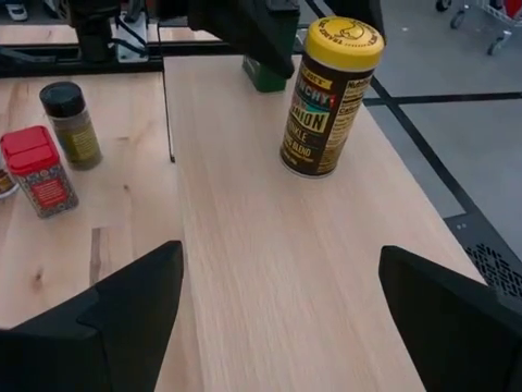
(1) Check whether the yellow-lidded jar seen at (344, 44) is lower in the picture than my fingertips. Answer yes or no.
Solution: no
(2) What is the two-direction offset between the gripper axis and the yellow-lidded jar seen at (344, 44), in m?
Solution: right 0.045 meters / up 0.068 meters
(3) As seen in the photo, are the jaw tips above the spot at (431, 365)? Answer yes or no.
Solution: yes
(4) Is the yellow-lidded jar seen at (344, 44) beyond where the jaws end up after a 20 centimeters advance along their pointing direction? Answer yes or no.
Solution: no
